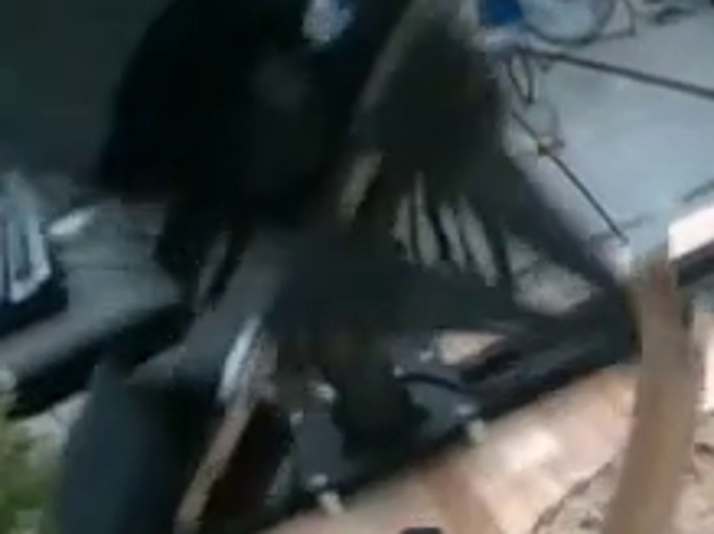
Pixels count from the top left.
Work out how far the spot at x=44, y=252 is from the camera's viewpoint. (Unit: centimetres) Roughly 120.7 cm from the viewpoint.
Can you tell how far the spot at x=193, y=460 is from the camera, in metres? It's about 0.227 m away.
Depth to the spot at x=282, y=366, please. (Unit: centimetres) The spot at x=282, y=366 sits about 21.8 cm away.
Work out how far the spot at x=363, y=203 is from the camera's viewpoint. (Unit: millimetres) It's about 218 mm away.
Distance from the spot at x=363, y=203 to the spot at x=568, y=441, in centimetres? About 45.3 cm apart.
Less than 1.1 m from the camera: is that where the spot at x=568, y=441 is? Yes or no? Yes.
